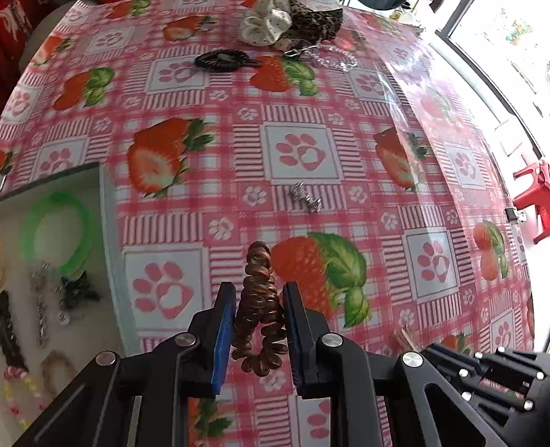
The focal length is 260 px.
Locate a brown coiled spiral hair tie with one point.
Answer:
(260, 306)

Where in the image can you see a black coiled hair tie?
(225, 58)

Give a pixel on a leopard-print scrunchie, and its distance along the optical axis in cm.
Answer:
(315, 21), 30.2 cm

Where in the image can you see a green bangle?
(58, 229)

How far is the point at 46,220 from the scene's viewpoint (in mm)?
175

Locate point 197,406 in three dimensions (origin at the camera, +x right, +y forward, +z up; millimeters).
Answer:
(-57, 159, -139)

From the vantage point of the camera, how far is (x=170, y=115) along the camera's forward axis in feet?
0.79

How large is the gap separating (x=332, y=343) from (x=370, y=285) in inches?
6.17

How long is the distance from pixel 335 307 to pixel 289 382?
0.07 m

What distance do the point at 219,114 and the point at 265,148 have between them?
6.2 centimetres

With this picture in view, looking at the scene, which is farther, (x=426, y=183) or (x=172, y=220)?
(x=426, y=183)

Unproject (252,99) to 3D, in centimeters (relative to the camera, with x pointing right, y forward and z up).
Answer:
(-2.3, 26.4, 13.4)

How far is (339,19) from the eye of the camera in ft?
1.10

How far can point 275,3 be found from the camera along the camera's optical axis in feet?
0.94

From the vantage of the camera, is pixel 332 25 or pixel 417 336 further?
pixel 332 25

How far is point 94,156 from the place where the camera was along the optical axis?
0.689 feet

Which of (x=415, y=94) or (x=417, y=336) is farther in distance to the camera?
(x=415, y=94)

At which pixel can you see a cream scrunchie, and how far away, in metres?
(266, 25), 0.279 metres

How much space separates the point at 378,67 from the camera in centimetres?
33.7

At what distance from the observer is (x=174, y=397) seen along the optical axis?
52mm

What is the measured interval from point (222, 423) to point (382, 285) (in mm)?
177

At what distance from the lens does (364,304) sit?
0.686ft
